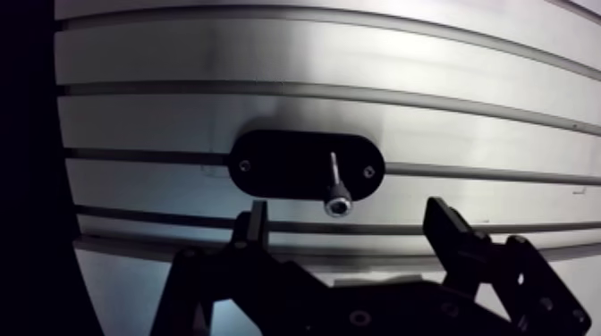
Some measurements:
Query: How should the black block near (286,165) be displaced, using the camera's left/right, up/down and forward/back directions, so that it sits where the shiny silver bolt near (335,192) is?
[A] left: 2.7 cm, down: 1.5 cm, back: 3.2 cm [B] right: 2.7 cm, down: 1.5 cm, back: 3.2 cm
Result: B
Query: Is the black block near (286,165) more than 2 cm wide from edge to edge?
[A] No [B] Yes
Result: B
